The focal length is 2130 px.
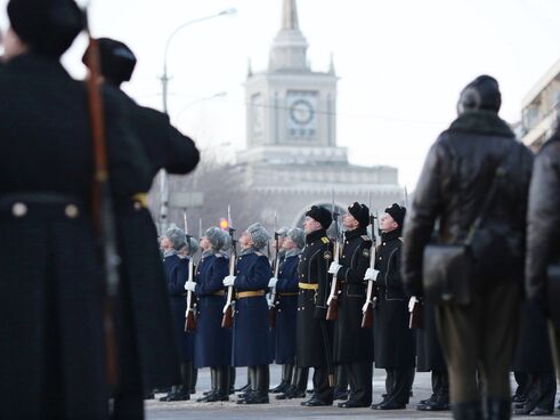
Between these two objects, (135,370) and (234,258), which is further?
(234,258)

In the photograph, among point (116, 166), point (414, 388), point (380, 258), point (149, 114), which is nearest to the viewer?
point (116, 166)

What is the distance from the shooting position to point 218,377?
22.3 meters

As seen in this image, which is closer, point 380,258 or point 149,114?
point 149,114

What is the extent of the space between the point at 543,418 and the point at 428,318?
5.89ft

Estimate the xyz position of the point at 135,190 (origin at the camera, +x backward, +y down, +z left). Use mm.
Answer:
(-9455, -89, 642)

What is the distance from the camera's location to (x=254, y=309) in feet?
72.9

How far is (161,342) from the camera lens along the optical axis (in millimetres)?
10274

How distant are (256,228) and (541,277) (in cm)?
1123

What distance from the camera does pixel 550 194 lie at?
35.7 ft

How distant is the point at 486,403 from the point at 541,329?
6170mm

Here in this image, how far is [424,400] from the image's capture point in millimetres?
19890

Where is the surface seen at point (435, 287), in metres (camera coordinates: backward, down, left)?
(-11.33, 0.41, -0.83)

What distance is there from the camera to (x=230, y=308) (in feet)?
72.4

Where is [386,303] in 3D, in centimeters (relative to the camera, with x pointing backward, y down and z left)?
(-1985, 87, -99)

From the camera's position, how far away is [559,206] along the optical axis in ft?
35.7

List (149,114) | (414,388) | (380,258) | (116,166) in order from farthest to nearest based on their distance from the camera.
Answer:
(414,388)
(380,258)
(149,114)
(116,166)

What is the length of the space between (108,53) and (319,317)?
9.81 meters

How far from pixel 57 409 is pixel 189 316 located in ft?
43.8

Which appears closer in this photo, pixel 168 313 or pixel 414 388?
pixel 168 313

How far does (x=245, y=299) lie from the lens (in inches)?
873

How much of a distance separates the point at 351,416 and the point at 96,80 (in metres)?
9.09

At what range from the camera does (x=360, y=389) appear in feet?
65.4
